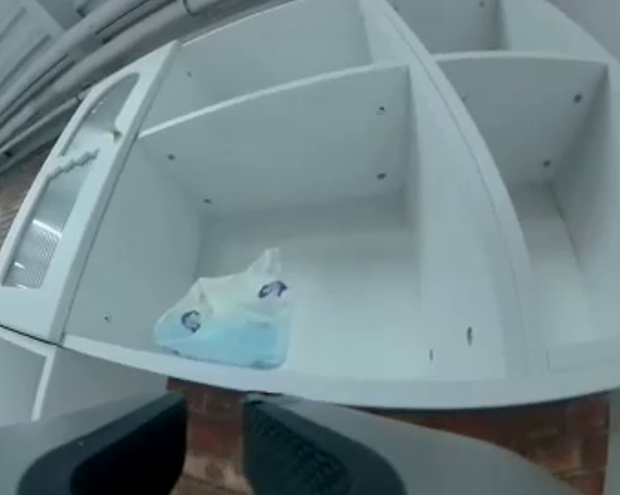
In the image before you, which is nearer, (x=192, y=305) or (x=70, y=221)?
(x=192, y=305)

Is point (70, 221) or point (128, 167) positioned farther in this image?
point (128, 167)

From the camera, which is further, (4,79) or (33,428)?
(4,79)

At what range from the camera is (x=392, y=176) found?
1.484 ft

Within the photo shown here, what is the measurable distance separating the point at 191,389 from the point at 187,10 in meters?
1.294

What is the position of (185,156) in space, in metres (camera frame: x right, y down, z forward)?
(-0.186, -0.148, 0.391)

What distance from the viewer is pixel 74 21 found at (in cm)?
89.1

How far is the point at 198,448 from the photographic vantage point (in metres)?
0.403

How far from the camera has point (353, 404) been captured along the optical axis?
0.157 m

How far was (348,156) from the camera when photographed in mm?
414

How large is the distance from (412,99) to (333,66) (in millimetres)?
343

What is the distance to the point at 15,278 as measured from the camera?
0.856ft

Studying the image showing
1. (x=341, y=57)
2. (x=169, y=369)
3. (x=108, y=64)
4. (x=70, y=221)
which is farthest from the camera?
(x=108, y=64)

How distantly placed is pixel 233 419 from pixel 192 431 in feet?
0.285

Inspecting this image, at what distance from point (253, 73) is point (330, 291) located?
1.644ft

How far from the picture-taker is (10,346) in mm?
277

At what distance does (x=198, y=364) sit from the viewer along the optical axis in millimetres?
180

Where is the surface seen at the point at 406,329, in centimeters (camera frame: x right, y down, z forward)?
(14.2, 11.4, 40.1)

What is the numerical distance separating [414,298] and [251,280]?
0.278 metres

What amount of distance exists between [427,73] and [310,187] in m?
0.251

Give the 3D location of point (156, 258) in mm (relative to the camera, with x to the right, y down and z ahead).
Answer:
(-235, 16, 382)

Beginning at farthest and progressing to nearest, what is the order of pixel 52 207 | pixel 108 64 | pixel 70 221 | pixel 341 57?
pixel 108 64, pixel 341 57, pixel 52 207, pixel 70 221

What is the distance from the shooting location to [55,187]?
0.345 metres
